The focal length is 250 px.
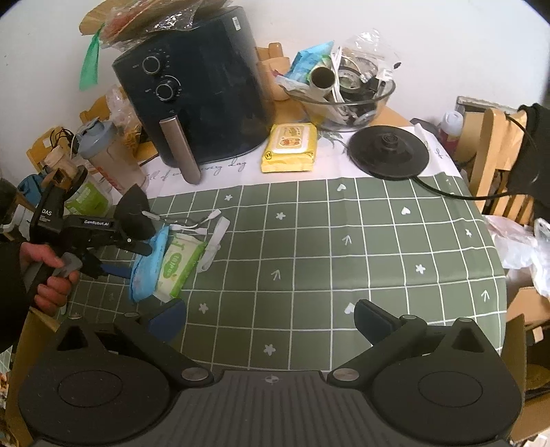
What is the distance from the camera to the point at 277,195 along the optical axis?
1.370ft

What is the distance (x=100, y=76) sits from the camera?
0.65m

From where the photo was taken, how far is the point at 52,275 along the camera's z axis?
24.6 centimetres

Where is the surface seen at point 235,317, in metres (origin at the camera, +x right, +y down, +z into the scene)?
(-0.044, 0.100, 0.320)

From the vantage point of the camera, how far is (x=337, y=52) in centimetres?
34.0

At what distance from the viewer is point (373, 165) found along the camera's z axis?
1.292 feet

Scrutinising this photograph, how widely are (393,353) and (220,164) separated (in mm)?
491

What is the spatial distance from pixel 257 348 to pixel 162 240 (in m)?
0.22

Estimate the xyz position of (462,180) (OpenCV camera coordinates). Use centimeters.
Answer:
(33.9, -10.4, 35.6)

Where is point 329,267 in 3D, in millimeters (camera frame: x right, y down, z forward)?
(76, 37, 329)

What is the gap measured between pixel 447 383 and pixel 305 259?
0.978 feet

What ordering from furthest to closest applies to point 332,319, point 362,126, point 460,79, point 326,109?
point 460,79
point 362,126
point 326,109
point 332,319

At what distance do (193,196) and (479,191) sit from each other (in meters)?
0.52

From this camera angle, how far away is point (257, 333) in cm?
30.3

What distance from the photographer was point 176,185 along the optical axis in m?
0.50

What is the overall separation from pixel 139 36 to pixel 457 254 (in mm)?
565

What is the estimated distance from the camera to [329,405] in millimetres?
47

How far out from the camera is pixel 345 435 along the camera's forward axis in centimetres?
3.8

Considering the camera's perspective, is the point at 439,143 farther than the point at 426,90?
No

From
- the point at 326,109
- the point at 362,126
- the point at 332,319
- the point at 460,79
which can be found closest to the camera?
the point at 332,319

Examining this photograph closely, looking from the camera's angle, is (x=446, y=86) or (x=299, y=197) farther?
(x=446, y=86)

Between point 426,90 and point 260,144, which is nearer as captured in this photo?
point 260,144

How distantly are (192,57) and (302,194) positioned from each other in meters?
0.28
